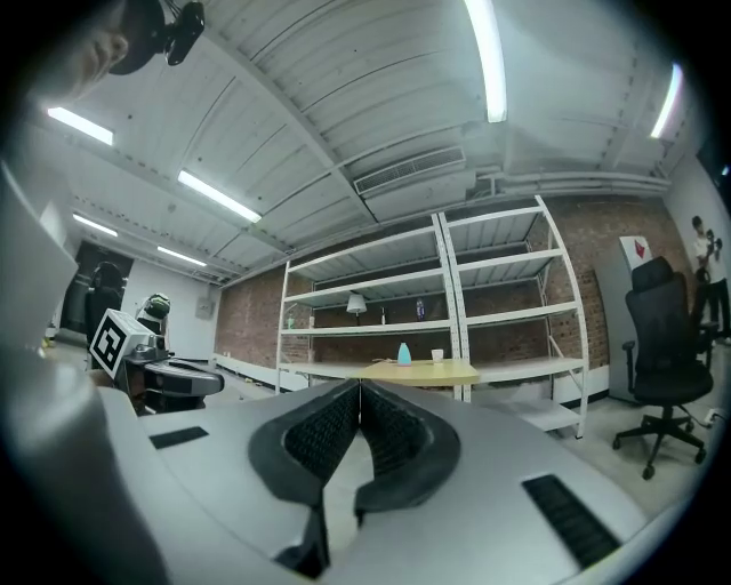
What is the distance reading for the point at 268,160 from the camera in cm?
158.4

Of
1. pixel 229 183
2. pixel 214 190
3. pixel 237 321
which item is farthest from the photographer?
pixel 237 321

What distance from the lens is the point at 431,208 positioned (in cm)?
206.7

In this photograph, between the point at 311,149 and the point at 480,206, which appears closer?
the point at 311,149

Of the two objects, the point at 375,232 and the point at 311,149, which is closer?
the point at 311,149

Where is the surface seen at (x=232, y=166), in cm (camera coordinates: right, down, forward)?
(-159.1, -156.0, 153.5)

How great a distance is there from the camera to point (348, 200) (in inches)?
92.12

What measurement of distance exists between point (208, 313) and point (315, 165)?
17.895ft

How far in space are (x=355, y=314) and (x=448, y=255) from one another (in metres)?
1.408

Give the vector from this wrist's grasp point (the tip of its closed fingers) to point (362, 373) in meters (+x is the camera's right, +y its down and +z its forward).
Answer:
(0.011, 0.364, 0.744)

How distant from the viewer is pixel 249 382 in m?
2.844

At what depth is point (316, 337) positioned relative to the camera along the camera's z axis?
2.524 metres

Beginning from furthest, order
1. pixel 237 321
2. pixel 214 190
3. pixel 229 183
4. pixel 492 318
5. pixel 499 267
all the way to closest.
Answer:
pixel 237 321
pixel 229 183
pixel 214 190
pixel 499 267
pixel 492 318

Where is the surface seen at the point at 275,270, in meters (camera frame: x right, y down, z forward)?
(-1.844, -0.488, 3.466)

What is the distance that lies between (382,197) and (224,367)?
525.5cm

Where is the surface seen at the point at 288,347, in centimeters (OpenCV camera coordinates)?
(-124.4, 93.2, 272.6)

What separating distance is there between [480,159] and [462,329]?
2060 mm

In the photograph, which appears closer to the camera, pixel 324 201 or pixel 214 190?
pixel 214 190

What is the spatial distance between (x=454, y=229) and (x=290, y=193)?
209.9 cm

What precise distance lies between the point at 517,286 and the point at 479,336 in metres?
0.698

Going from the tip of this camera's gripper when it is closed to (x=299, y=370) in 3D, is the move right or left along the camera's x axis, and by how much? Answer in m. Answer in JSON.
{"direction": "left", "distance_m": 0.657}

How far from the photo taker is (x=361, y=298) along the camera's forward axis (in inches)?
70.97

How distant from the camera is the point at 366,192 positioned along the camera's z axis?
1947mm

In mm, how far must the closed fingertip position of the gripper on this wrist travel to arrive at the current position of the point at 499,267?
1648

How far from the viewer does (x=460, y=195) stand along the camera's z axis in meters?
1.800

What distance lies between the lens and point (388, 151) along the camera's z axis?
1615 millimetres

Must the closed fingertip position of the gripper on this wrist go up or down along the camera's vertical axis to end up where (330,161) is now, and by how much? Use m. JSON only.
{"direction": "up", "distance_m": 1.450}
